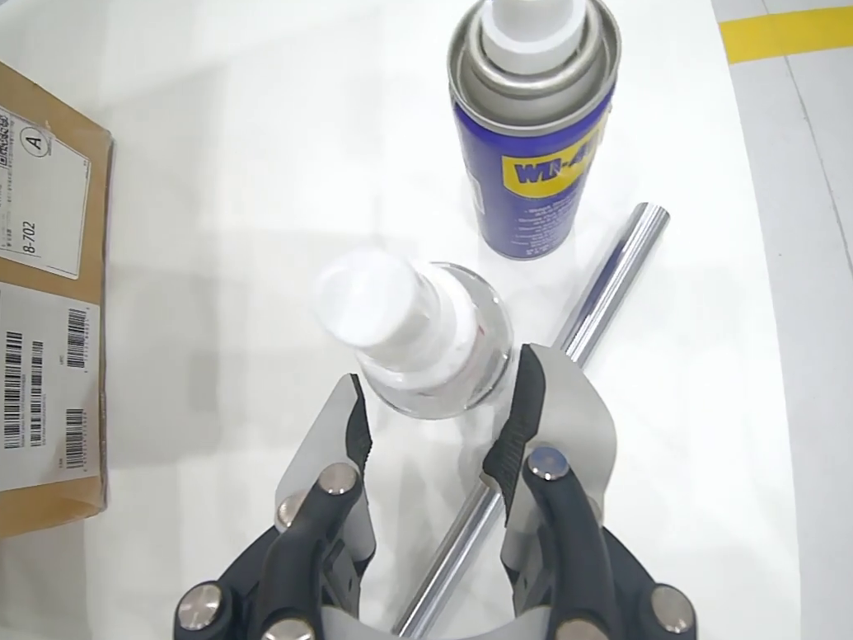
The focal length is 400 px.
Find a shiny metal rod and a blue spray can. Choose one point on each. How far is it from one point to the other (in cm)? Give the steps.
Shiny metal rod: pixel (615, 280), depth ≈ 17.6 cm
Blue spray can: pixel (536, 131), depth ≈ 9.9 cm
Gap in the image plane ≈ 5.6 cm
Depth gap = 17.6 - 9.9 = 7.7 cm
Distance = √(gap in the image plane² + depth gap²) = √(5.6² + 7.7²) = 9.5 cm
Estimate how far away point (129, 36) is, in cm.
24.2
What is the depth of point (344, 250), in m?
0.21
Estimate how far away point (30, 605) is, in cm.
23.2
